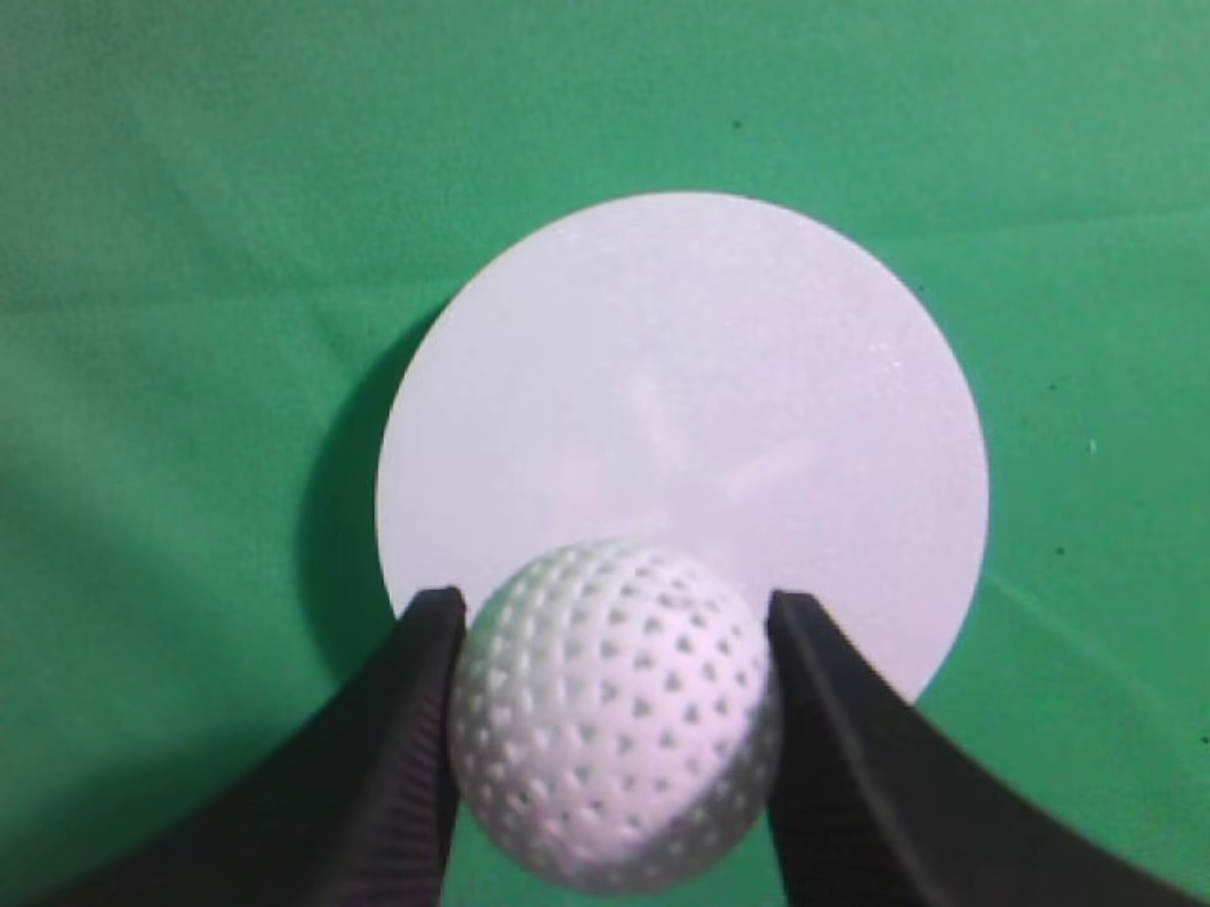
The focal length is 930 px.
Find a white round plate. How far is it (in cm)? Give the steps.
Location: (691, 373)
Edge pixels: (406, 376), (986, 475)
Size in the image = √((986 - 406)² + (475 - 376)²) = 588 px
Physical size ≈ 11.2 cm
Distance = focal length × physical size / size in the image = 930 × 11.2 / 588 = 17.7 cm
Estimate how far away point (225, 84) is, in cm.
19.3
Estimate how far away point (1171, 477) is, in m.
0.181
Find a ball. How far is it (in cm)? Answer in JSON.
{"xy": [615, 707], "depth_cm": 9.2}
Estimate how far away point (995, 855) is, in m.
0.067
